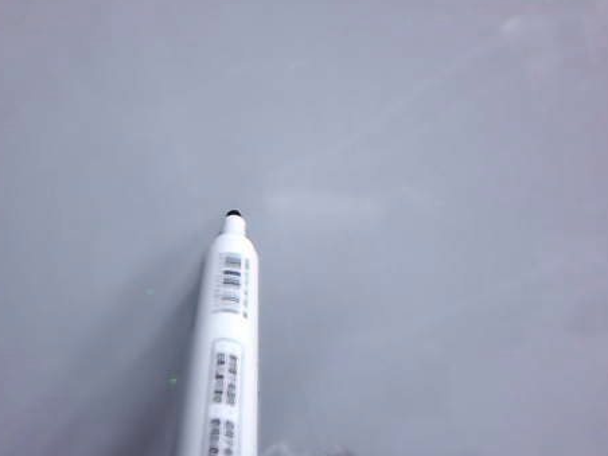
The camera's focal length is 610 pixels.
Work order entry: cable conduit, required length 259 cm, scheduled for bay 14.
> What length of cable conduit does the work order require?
The work order requires 259 cm of cable conduit.
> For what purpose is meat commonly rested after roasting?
Meat is rested after roasting so that it retains more of its juices when it is carved.
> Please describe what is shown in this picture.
The picture shows a white marker pen with a dark tip and printed labels, set against a plain, smooth grey surface with faint smudges.
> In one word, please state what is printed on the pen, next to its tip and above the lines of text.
Barcode
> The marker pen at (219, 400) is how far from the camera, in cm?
11.2 centimeters
